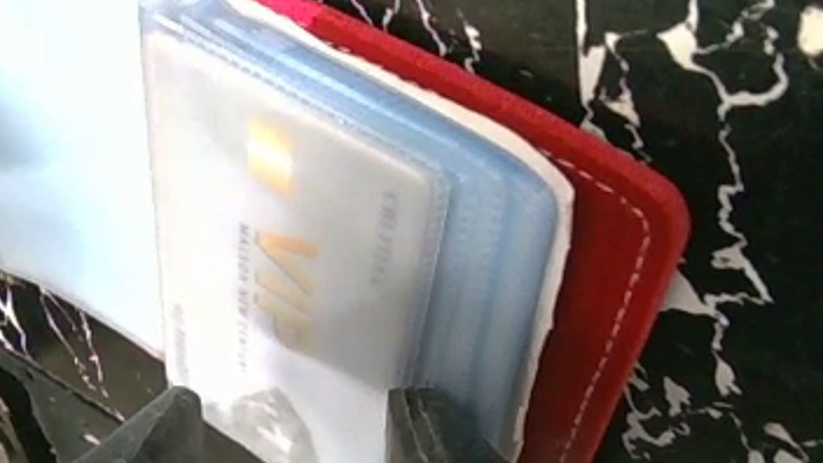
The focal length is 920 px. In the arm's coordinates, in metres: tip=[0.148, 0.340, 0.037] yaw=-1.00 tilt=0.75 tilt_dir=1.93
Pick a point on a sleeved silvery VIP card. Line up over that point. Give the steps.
Sleeved silvery VIP card: at (298, 223)
Where the gripper would land: (335, 370)
Offset right in the picture ≈ -0.007 m
Offset up in the picture ≈ 0.027 m
Picture right, in the arm's axes = (cos(yaw), sin(yaw)) = (cos(-1.00), sin(-1.00)) = (0.540, -0.841)
Picture up, in the arm's axes = (-sin(yaw), cos(yaw)) = (0.841, 0.540)
Move = offset right · picture right + offset up · picture up = -0.007 · (0.540, -0.841) + 0.027 · (0.841, 0.540) = (0.019, 0.020) m
Goal = tip + move = (0.148, 0.340) + (0.019, 0.020) = (0.167, 0.360) m
Distance to move = √(0.019² + 0.020²) = 0.028 m
Lined up before moving (within 0.02 m)? 0.028 ≥ 0.02, so no
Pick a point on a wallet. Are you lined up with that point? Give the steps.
Wallet: at (625, 232)
Where the gripper would land: (335, 370)
Offset right in the picture ≈ 0.039 m
Offset up in the picture ≈ 0.046 m
Picture right, in the arm's axes = (cos(yaw), sin(yaw)) = (cos(-1.00), sin(-1.00)) = (0.540, -0.841)
Picture up, in the arm's axes = (-sin(yaw), cos(yaw)) = (0.841, 0.540)
Move = offset right · picture right + offset up · picture up = 0.039 · (0.540, -0.841) + 0.046 · (0.841, 0.540) = (0.060, -0.008) m
Goal = tip + move = (0.148, 0.340) + (0.060, -0.008) = (0.208, 0.332) m
Distance to move = √(0.060² + (-0.008)²) = 0.061 m
Lined up (within 0.02 m)? 0.061 ≥ 0.02, so no
